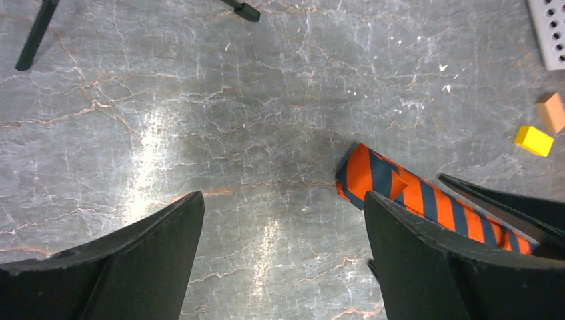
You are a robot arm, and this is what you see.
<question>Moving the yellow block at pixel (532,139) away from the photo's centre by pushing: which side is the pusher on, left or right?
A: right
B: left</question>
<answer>B</answer>
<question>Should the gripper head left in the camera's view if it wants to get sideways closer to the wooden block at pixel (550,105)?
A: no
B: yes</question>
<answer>A</answer>
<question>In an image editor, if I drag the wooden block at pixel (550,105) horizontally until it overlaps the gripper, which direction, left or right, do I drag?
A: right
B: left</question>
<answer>B</answer>
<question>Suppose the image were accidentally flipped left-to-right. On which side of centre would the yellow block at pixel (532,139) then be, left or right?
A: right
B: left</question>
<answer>B</answer>
